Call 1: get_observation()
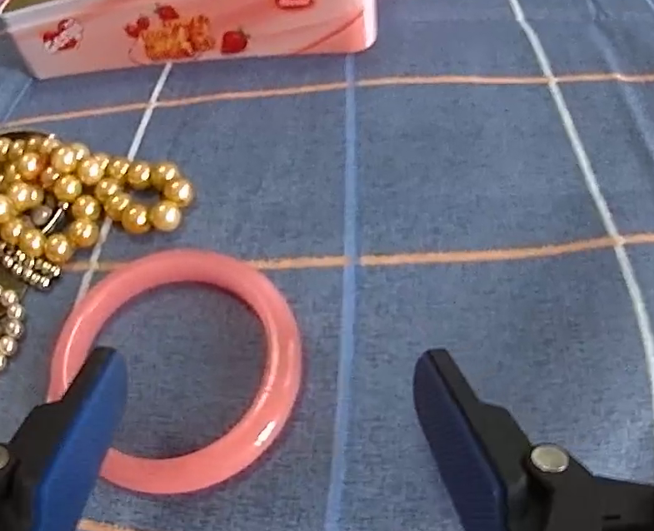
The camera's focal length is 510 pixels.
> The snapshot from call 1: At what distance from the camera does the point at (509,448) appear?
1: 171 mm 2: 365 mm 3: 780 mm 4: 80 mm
4
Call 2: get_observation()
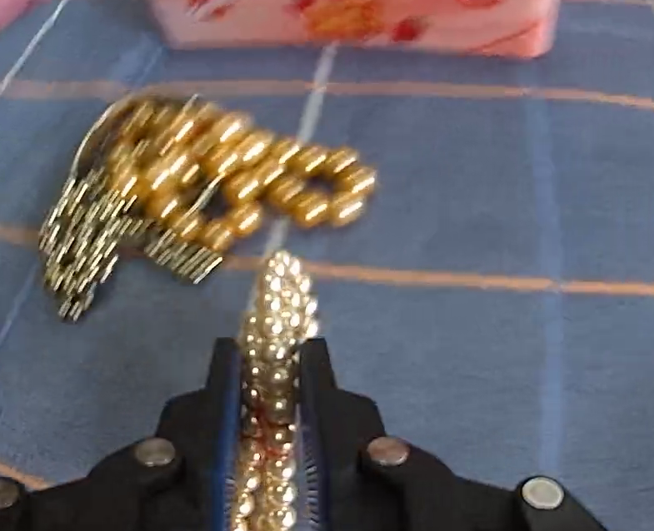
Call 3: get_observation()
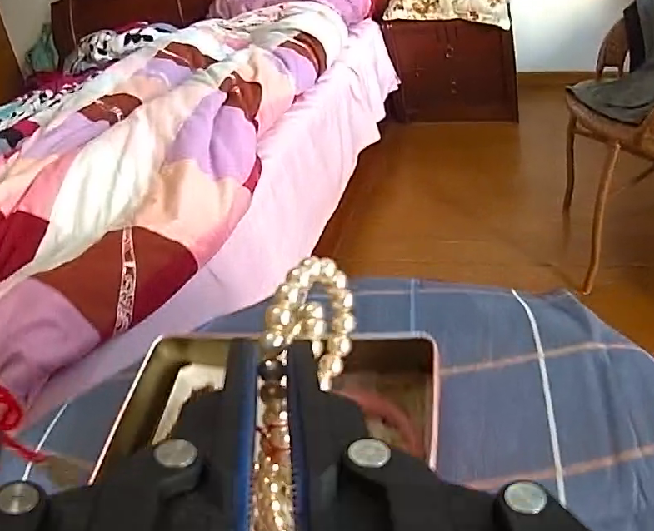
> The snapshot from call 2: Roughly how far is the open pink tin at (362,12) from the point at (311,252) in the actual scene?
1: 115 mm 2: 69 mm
1
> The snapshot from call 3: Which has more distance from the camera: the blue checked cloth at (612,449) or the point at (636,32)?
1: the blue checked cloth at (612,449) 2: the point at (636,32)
2
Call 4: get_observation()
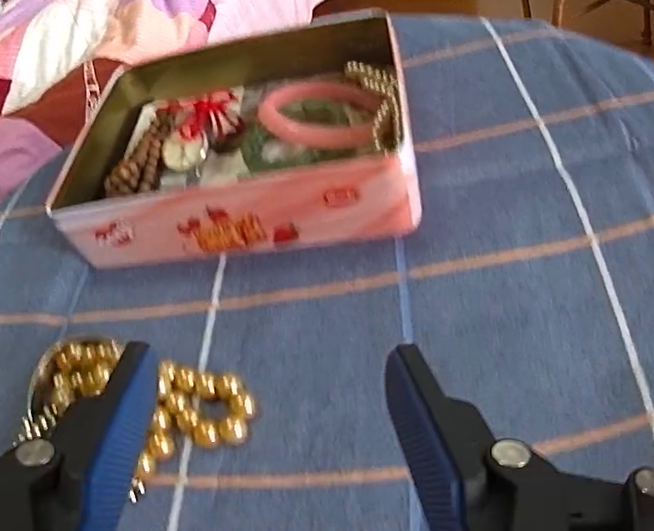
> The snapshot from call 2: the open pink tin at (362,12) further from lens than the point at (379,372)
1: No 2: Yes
2
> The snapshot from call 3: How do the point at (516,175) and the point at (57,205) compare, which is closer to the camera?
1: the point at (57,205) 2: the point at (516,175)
1
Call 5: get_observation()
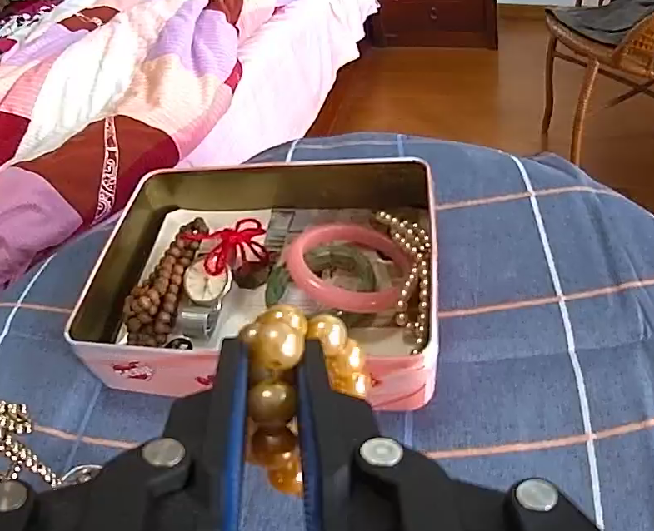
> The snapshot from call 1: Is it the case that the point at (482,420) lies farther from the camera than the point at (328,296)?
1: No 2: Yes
1
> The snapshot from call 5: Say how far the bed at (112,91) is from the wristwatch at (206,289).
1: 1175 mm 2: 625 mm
2
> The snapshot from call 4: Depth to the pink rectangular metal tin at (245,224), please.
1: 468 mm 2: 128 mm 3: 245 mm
3
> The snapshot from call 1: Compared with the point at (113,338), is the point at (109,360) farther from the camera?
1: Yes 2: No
2
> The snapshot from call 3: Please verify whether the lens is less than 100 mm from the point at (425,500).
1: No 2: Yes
2
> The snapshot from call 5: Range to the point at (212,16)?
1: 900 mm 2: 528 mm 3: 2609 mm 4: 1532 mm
1
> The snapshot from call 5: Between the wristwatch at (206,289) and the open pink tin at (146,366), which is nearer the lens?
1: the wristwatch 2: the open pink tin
2
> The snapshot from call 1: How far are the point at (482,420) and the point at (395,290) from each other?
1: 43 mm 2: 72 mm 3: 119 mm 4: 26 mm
2
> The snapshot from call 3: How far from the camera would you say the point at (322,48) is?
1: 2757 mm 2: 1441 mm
2
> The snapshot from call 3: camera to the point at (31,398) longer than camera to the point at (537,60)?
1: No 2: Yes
1
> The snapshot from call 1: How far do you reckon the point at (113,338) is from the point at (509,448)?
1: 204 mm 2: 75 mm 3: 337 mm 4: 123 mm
4
